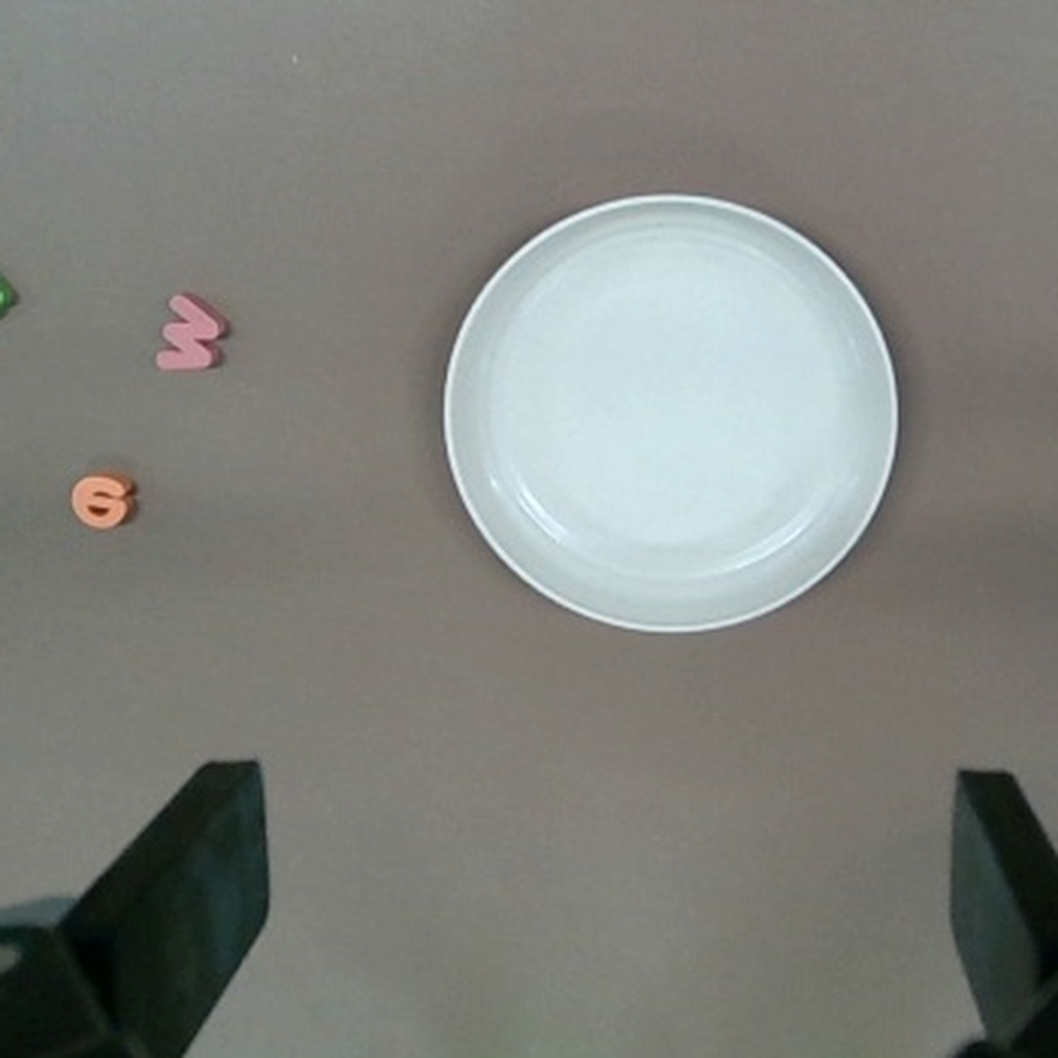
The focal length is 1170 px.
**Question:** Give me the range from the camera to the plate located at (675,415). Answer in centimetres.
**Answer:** 53.3

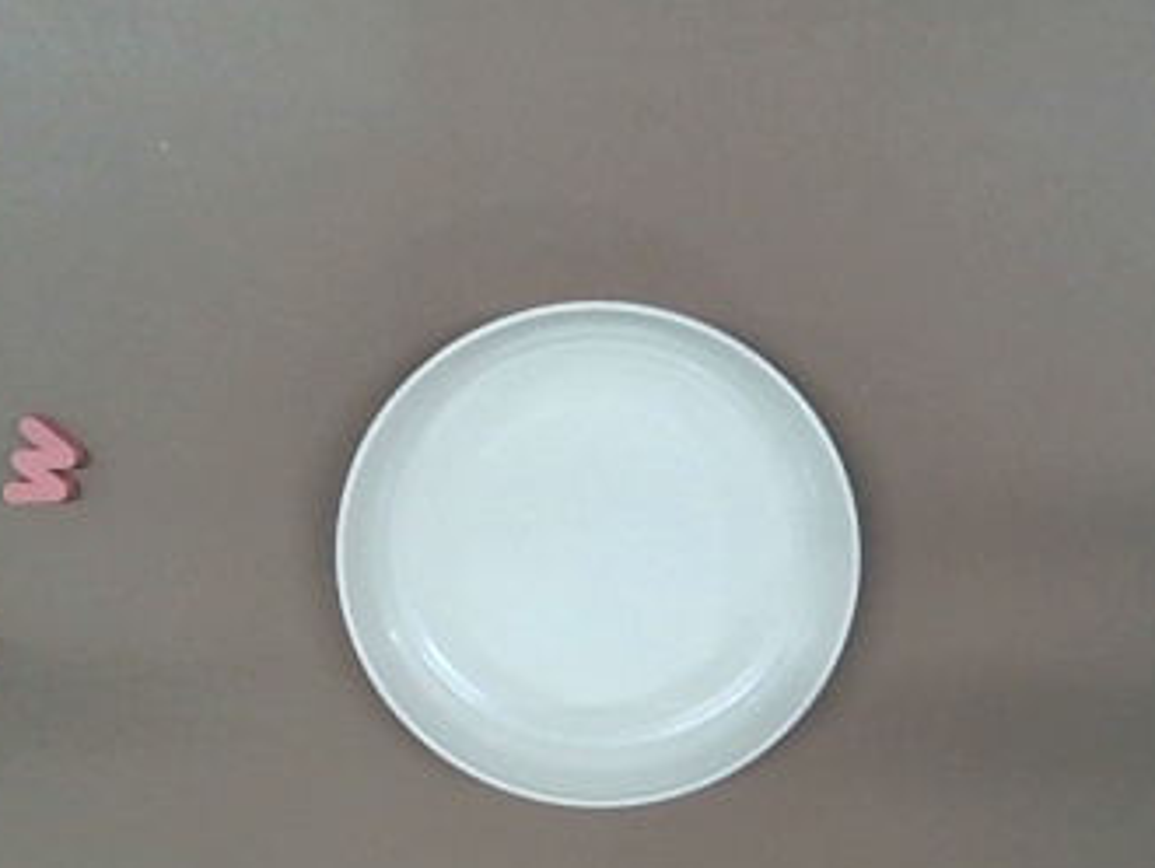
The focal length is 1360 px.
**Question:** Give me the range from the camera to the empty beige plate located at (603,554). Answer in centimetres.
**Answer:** 53.3

